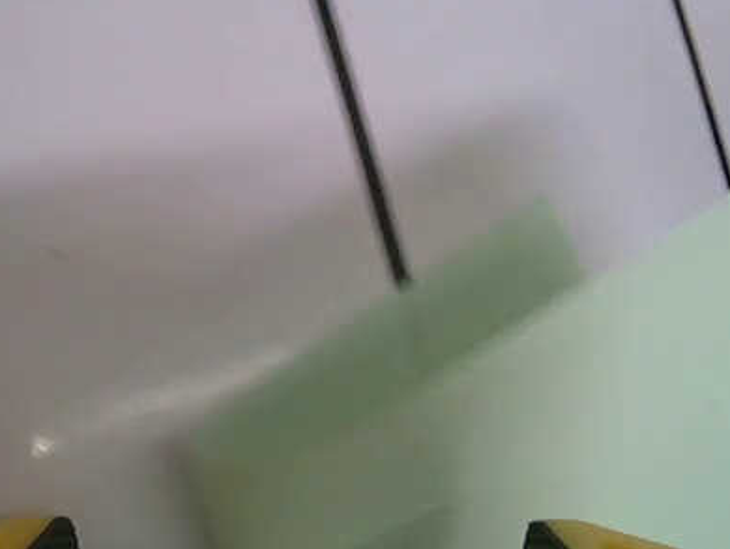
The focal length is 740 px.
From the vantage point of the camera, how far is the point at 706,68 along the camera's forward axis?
18.6cm

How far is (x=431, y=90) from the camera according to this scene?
0.457 ft

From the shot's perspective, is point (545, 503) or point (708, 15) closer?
point (545, 503)

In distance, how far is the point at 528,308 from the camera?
14.3 centimetres

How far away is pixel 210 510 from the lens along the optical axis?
0.104 meters

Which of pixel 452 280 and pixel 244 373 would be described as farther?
pixel 452 280

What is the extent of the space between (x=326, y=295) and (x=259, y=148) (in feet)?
0.085

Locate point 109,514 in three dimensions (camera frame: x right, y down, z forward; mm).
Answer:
(-35, 32, 97)

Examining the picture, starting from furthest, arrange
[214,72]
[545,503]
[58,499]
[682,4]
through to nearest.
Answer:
[682,4], [545,503], [214,72], [58,499]

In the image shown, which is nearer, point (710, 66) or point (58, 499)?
point (58, 499)

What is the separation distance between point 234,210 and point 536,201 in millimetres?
64

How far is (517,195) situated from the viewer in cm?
14.6

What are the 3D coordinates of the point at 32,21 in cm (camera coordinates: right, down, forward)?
(-4.7, -3.6, 10.2)

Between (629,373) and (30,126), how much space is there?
0.398 feet

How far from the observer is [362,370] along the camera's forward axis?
0.121 m

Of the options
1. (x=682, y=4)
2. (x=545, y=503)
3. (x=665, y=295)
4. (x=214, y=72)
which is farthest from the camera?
(x=682, y=4)

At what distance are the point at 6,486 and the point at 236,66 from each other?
71 mm

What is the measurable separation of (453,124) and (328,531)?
0.076 m

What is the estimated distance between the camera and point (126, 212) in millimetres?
105

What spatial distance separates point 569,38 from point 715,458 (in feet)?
0.311

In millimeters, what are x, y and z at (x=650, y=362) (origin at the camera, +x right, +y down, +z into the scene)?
(58, 18, 159)

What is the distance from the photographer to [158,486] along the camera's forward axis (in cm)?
10.1

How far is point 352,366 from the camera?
0.396 ft
